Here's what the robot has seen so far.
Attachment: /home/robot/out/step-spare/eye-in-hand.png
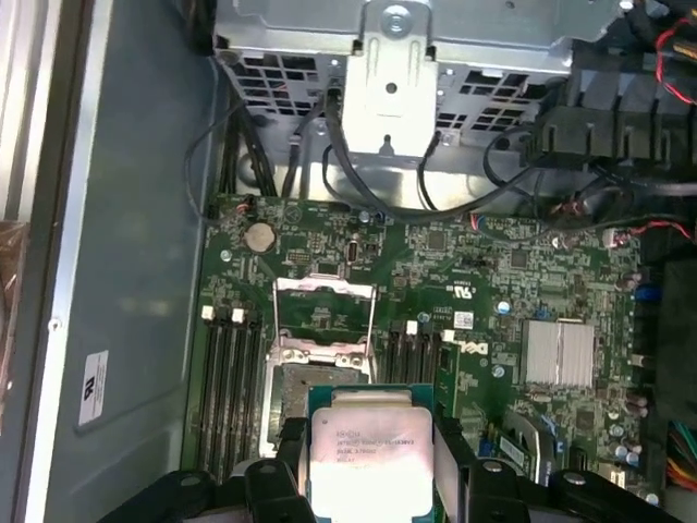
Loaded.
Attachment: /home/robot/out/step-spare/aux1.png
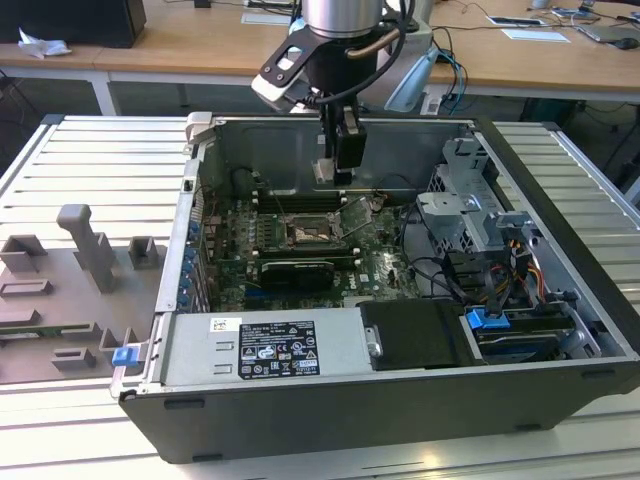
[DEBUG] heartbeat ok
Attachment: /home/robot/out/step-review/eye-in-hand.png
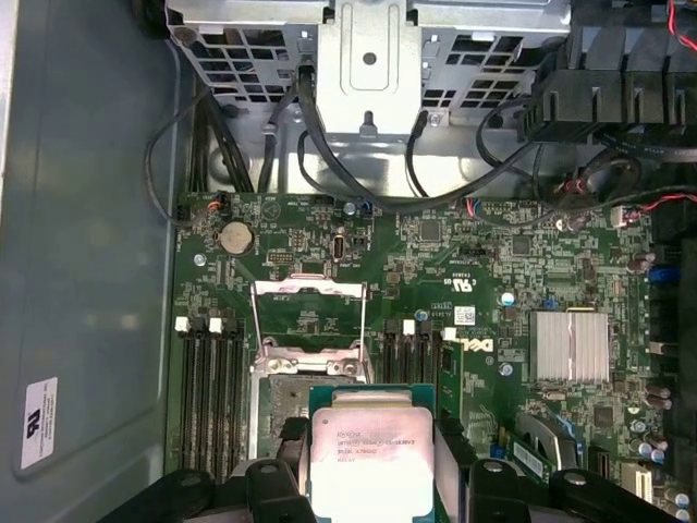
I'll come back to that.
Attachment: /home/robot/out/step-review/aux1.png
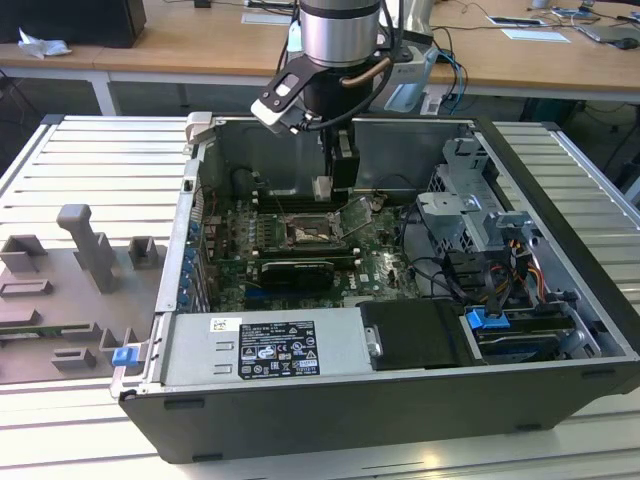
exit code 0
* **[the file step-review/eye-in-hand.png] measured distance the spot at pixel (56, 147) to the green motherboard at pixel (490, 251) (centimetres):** 23.3
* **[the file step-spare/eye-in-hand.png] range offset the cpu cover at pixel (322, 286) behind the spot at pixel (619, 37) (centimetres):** 8.0
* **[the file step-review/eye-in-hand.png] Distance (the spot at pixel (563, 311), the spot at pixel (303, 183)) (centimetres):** 18.7
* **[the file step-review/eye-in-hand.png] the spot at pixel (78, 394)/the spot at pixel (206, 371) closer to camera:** spot at pixel (78, 394)
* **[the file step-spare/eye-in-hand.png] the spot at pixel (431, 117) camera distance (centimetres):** 22.5
